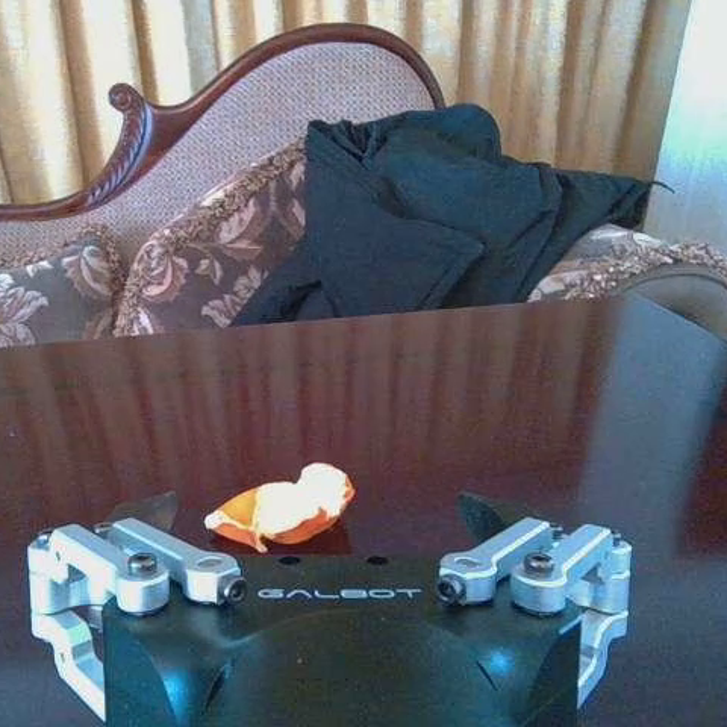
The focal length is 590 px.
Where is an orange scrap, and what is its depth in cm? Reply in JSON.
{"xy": [283, 508], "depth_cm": 22.3}
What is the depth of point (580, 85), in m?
2.040
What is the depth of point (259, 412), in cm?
31.7
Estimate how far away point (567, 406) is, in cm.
31.0
